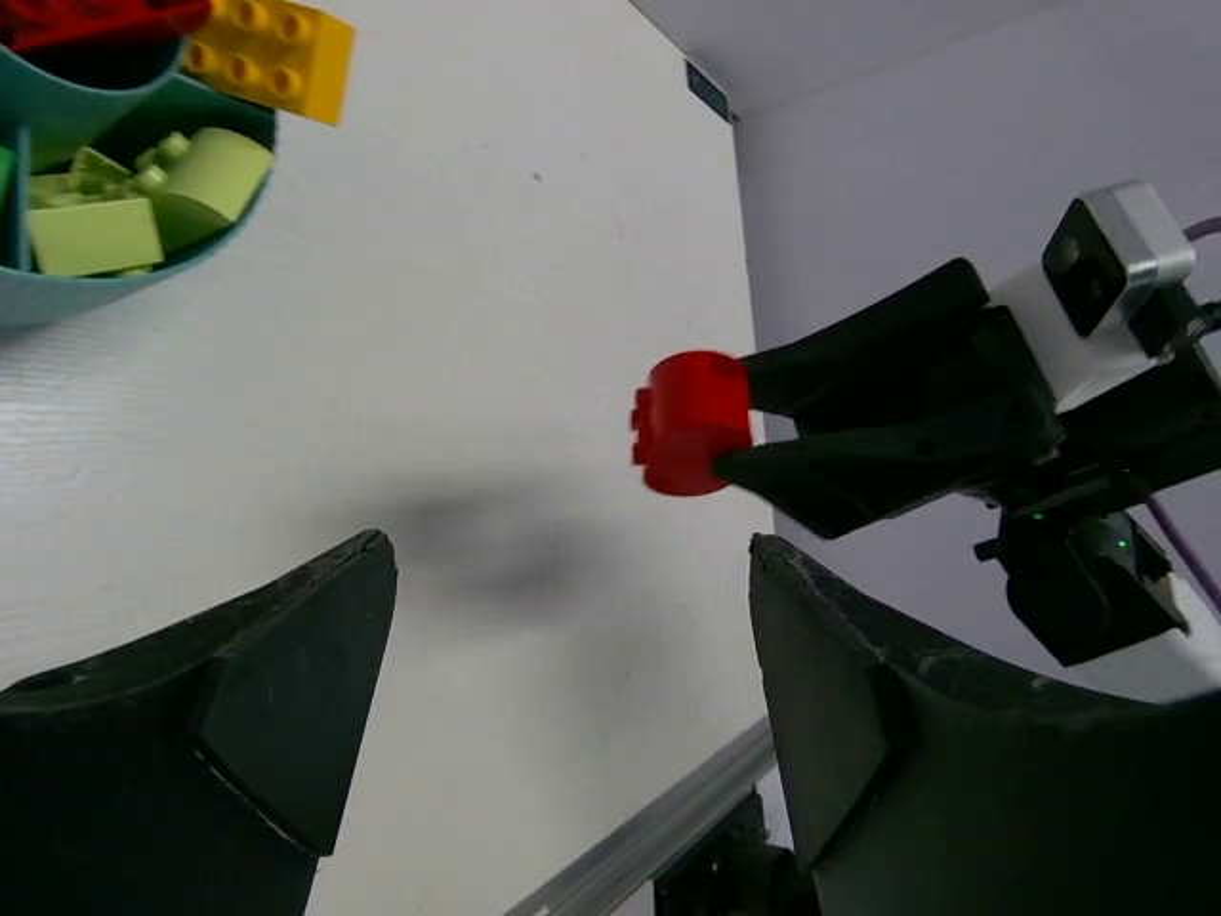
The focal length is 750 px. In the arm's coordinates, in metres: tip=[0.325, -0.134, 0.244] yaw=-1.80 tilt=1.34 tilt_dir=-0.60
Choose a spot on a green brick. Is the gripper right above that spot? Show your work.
Green brick: at (86, 239)
Going straight down, the gripper lands at: (60, 595)
Gap right in the picture ~ -0.045 m (as if seen from straight overhead; perspective puts the point's pixel right of the landing spot)
Gap up in the picture ~ 0.092 m
Picture right, in the arm's axes = (cos(yaw), sin(yaw)) = (cos(-1.80), sin(-1.80)) = (-0.227, -0.974)
Picture up, in the arm's axes = (-sin(yaw), cos(yaw)) = (0.974, -0.227)
Move = gap right * picture right + gap up * picture up = -0.045 * (-0.227, -0.974) + 0.092 * (0.974, -0.227) = (0.100, 0.023) m
Goal = tip + move = (0.325, -0.134) + (0.100, 0.023) = (0.425, -0.111) m
Distance to move = sqrt(0.100**2 + 0.023**2) = 0.103 m
Lined up (within 0.02 m)? 0.103 >= 0.02, so no
